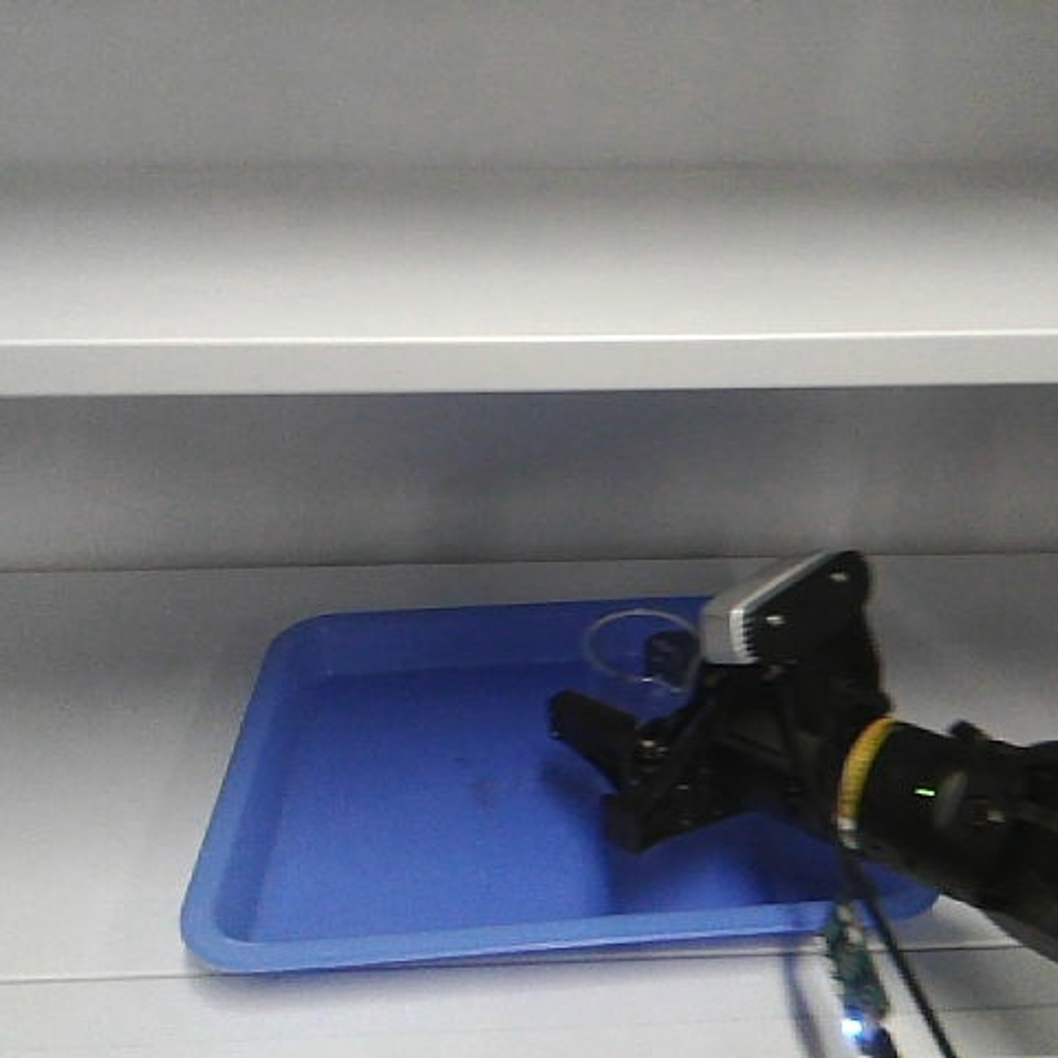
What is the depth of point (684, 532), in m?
0.807
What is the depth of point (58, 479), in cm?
76.0
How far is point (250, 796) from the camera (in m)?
0.527
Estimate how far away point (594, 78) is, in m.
0.670
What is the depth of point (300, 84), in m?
0.665
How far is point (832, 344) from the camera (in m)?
0.366
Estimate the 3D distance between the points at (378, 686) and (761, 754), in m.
0.291
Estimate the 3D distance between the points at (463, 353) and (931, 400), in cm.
49.0
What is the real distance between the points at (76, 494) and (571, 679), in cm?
38.9
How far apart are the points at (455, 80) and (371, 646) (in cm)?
35.0
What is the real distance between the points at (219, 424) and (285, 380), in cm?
42.5
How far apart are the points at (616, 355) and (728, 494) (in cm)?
43.9
